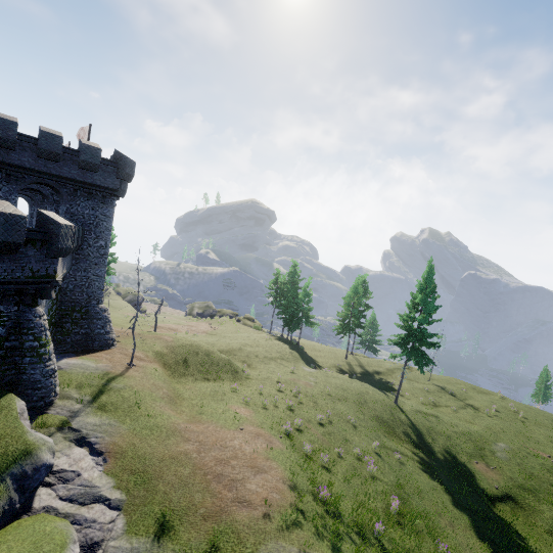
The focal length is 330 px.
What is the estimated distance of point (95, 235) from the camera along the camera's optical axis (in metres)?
26.1

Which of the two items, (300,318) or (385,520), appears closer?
(385,520)

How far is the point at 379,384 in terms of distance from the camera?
42977 mm

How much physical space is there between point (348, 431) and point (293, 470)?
1003 centimetres

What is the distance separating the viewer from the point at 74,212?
2490 centimetres

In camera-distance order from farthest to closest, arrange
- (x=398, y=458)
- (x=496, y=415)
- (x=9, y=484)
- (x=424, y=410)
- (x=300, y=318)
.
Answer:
(x=300, y=318)
(x=496, y=415)
(x=424, y=410)
(x=398, y=458)
(x=9, y=484)

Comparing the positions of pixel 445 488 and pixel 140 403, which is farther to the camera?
pixel 445 488

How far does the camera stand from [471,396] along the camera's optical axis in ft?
144

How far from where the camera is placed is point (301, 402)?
28.1 m

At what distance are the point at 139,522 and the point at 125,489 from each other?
1.69 meters

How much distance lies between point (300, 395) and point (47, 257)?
21.4 m

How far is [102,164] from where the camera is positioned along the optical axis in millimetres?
25280

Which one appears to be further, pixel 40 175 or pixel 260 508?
pixel 40 175

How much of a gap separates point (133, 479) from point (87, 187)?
20.8m

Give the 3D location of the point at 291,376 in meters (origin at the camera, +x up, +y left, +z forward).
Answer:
(-10.40, -1.57, 33.75)

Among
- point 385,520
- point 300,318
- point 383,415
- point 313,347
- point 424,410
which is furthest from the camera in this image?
point 313,347

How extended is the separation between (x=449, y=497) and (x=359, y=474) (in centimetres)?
781

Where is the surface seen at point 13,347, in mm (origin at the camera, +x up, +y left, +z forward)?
(-3557, 13142, 16120)

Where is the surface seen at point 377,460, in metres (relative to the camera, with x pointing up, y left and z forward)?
(-12.86, -7.04, 22.88)

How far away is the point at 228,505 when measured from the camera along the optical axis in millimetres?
13295

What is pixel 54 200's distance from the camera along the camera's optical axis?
3052cm

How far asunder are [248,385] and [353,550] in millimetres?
17127

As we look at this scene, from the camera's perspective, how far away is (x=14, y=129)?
21.2 metres
